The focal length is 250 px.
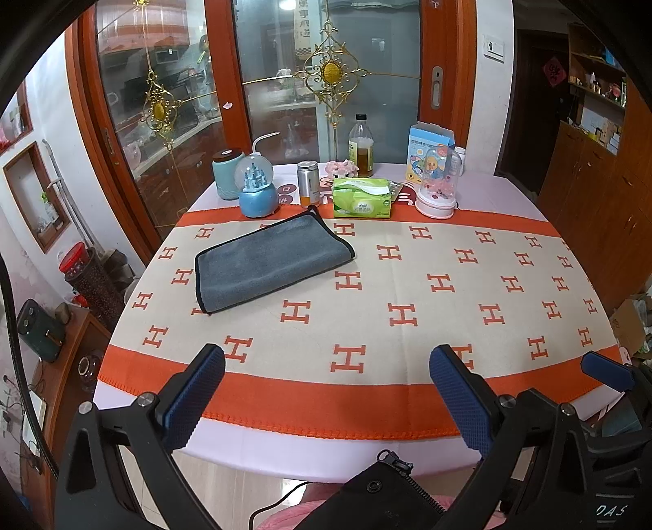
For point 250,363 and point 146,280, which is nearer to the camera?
point 250,363

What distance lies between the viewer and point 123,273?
126.2 centimetres

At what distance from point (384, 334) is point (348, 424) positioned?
0.488ft

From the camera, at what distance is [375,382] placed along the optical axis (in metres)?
0.321

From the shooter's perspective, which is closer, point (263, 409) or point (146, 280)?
point (263, 409)

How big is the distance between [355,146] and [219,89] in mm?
528

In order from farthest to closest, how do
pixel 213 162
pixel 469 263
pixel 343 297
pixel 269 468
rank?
1. pixel 213 162
2. pixel 469 263
3. pixel 343 297
4. pixel 269 468

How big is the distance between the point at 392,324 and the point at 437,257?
0.643 feet

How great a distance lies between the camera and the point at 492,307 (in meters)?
0.386

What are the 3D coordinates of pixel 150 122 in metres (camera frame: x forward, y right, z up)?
(0.725, -0.739, 0.653)

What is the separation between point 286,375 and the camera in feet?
1.099

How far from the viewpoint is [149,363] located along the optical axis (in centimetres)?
34.2

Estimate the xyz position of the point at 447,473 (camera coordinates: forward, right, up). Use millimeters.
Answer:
(225, 163, -262)

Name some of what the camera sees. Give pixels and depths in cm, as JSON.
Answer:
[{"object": "blue snow globe", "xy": [256, 195], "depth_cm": 56.0}, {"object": "blue box", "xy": [428, 142], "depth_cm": 58.7}, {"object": "metal can", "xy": [308, 183], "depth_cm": 57.6}, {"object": "bottle", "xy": [361, 147], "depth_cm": 65.7}, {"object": "green tissue pack", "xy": [362, 200], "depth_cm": 54.0}, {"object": "pink dome toy", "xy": [438, 183], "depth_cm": 52.7}]

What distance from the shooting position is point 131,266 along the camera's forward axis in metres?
1.303

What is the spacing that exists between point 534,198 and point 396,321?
2949 millimetres

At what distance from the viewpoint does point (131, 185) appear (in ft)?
3.061

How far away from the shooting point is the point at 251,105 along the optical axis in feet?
2.343
